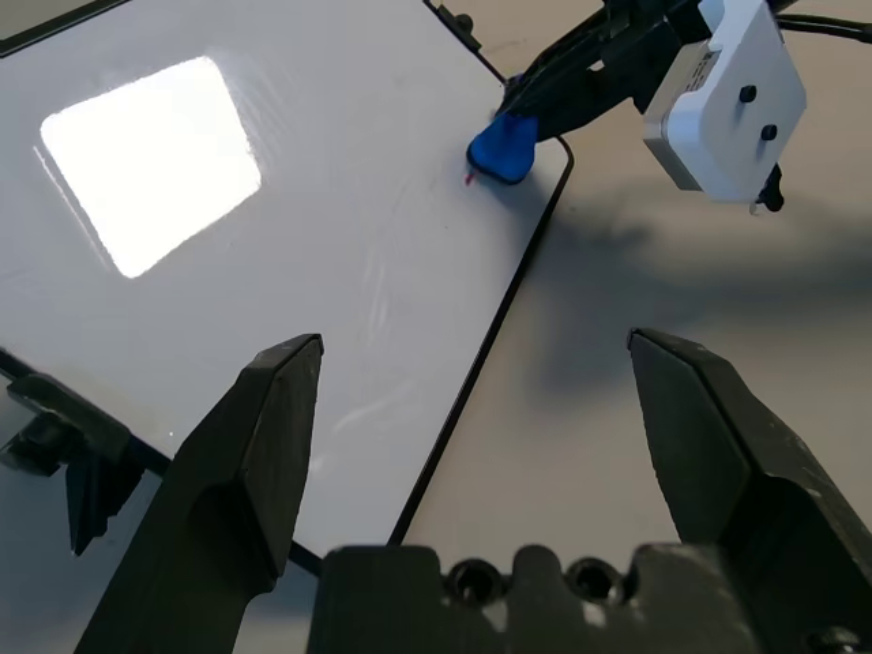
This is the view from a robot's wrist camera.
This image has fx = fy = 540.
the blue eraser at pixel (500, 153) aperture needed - 36 mm
